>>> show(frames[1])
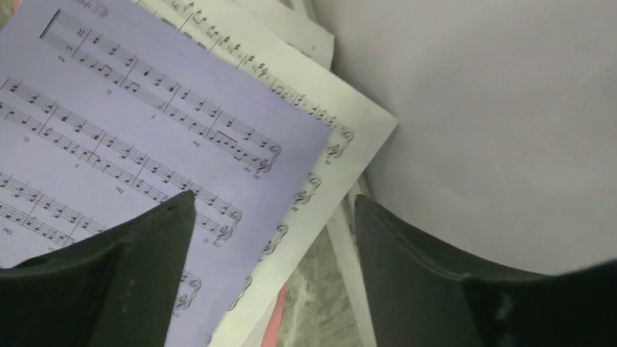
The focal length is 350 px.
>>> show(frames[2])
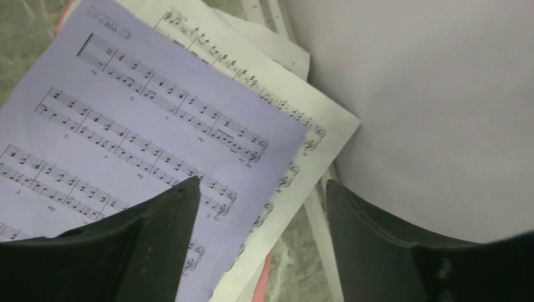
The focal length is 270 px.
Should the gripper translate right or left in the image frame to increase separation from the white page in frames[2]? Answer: Right.
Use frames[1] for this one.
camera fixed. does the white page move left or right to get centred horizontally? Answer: Right.
